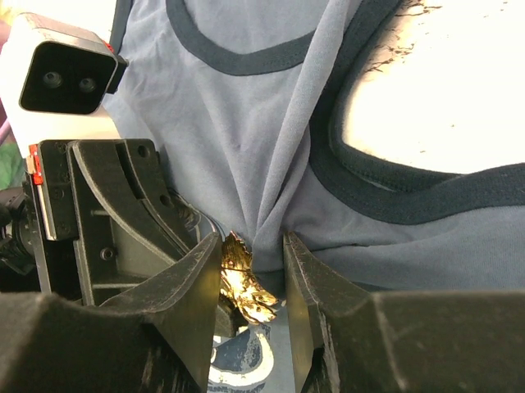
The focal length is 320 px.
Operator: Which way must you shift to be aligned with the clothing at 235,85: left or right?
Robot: Left
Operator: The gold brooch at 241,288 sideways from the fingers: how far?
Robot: Left by 0.5 cm
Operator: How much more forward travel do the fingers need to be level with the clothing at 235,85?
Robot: 10.1 cm
